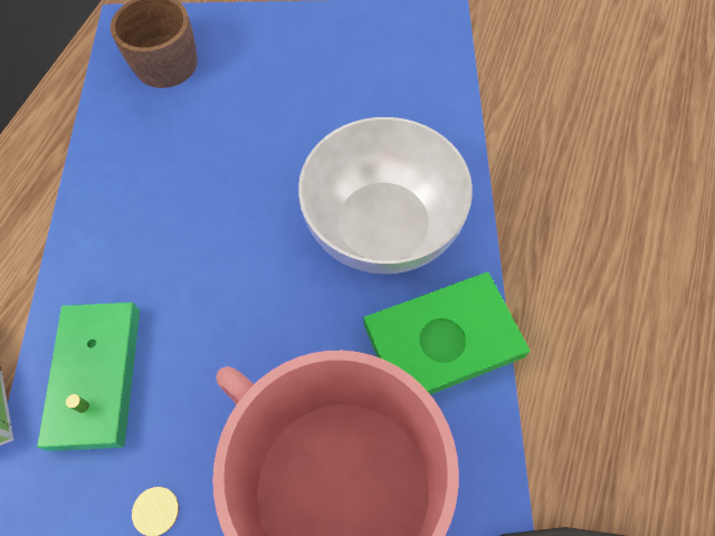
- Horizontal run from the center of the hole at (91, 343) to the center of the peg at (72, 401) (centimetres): 3.6
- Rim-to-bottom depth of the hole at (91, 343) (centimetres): 0.4
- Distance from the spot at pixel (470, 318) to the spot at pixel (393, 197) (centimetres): 10.1
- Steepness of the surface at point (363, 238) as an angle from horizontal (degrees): 0
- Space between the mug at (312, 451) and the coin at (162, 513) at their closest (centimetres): 3.8
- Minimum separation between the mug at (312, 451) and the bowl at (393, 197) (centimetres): 6.7
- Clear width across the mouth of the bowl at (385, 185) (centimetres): 9.9
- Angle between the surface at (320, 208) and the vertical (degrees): 37
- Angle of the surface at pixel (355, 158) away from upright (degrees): 32
